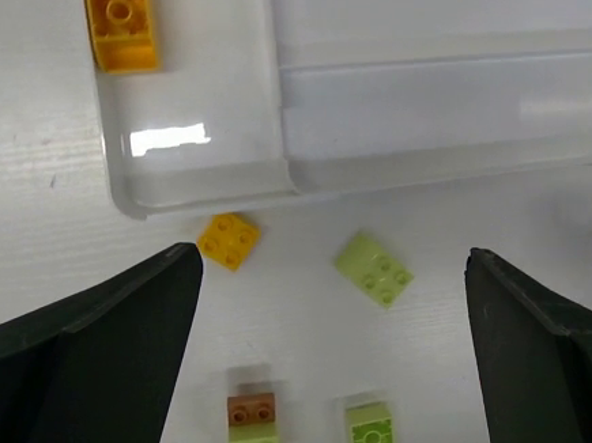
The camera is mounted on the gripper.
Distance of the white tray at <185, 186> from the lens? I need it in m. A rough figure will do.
0.36
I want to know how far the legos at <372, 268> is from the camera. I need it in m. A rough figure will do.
0.37
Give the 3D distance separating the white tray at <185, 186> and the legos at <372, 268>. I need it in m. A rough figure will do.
0.14
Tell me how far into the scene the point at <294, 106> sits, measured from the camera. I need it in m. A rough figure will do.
0.36
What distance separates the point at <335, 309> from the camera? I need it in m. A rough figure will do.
0.39
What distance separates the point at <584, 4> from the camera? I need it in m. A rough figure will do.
0.37
